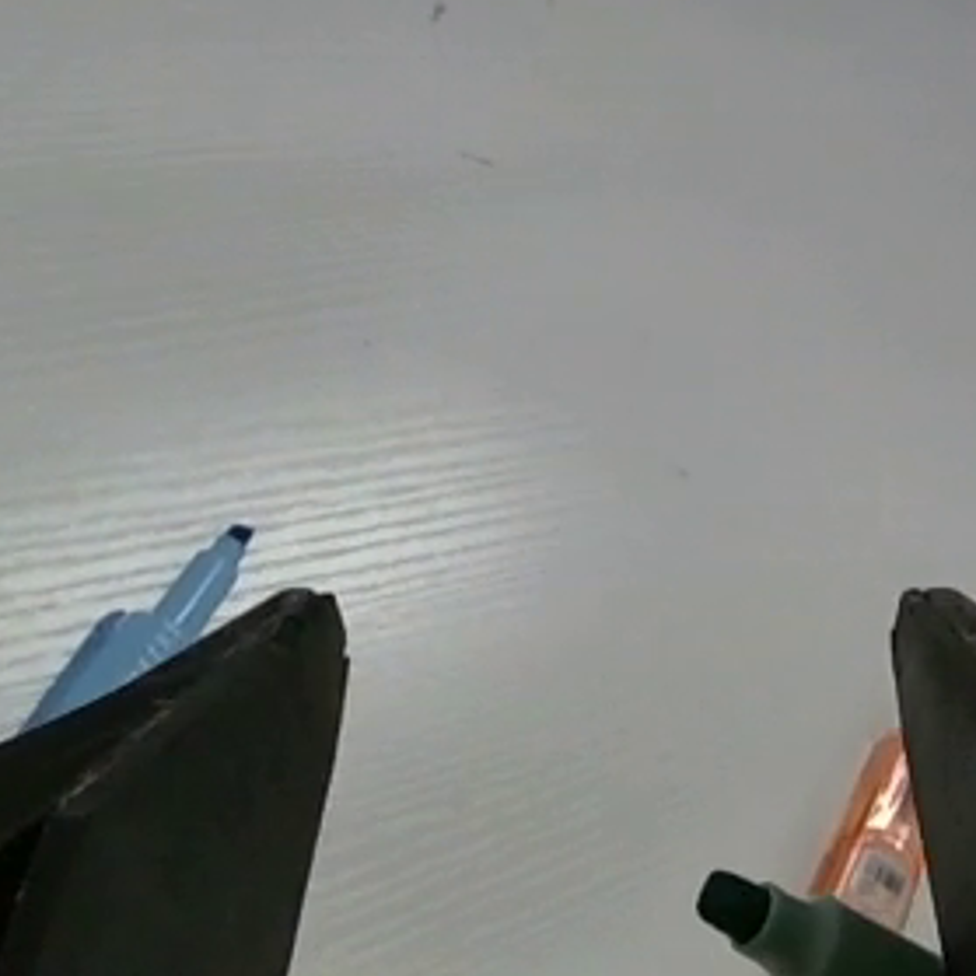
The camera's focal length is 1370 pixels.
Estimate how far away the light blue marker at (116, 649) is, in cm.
28.1
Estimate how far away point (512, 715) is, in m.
0.33
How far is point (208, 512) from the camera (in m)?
0.31
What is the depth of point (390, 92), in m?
0.38
